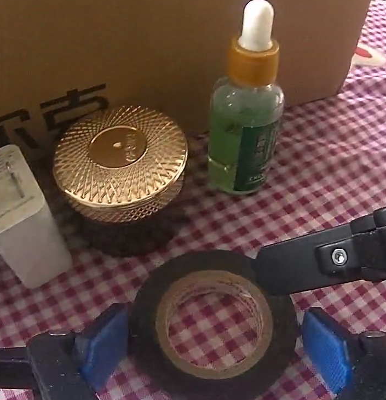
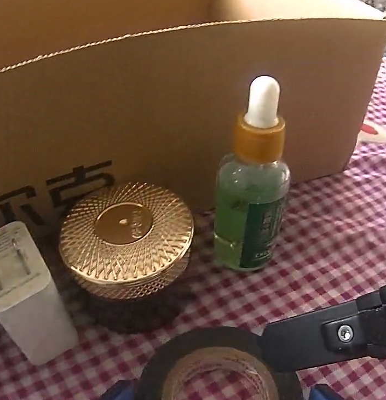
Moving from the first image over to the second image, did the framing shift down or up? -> up
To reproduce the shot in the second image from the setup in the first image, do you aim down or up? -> up
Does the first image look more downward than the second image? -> yes
